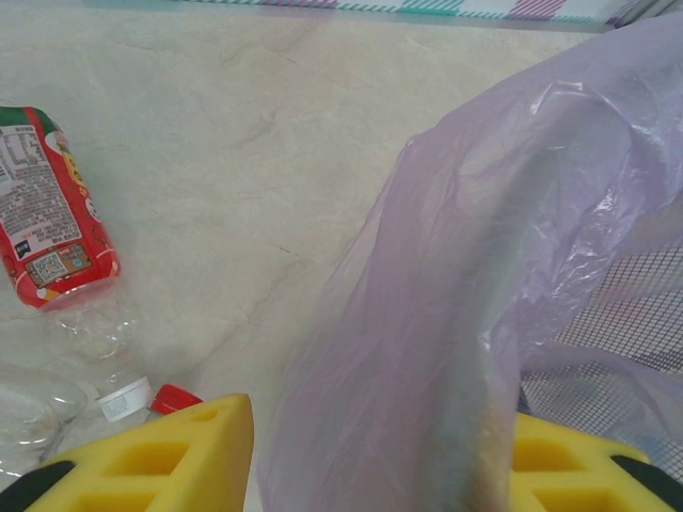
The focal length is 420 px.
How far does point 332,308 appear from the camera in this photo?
348mm

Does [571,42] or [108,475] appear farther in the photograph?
[571,42]

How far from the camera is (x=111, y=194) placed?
0.328m

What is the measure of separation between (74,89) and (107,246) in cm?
16.6

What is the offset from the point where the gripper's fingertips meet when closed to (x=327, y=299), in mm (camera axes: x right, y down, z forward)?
(-8, 0, 258)

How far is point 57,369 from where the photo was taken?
280 mm

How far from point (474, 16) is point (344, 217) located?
0.375 metres

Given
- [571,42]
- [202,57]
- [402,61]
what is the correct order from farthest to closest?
1. [571,42]
2. [402,61]
3. [202,57]

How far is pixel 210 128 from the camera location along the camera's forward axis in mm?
372

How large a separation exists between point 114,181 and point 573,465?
1.162 feet

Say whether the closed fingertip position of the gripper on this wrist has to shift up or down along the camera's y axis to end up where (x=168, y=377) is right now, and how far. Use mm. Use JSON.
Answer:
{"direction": "down", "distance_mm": 51}

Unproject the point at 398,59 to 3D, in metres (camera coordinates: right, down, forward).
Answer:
(0.071, -0.225, 0.472)

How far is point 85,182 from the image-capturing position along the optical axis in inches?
12.77

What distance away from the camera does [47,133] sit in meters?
0.268

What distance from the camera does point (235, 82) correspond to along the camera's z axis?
395 mm

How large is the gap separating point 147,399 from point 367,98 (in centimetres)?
34.7

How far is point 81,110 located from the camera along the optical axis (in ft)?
1.118

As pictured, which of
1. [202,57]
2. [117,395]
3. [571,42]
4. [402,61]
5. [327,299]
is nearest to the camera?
[117,395]

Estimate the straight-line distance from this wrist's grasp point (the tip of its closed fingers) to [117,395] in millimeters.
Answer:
225

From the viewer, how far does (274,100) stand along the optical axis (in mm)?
402

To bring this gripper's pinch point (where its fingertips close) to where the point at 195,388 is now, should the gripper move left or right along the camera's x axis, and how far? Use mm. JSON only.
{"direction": "left", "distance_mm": 102}

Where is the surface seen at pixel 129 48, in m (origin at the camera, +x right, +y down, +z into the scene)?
(-0.185, -0.188, 0.372)

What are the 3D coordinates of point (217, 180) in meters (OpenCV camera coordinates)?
(-0.101, -0.066, 0.359)

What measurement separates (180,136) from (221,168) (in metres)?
0.044

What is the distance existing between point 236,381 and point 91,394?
0.097 m

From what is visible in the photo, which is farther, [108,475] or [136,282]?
[136,282]
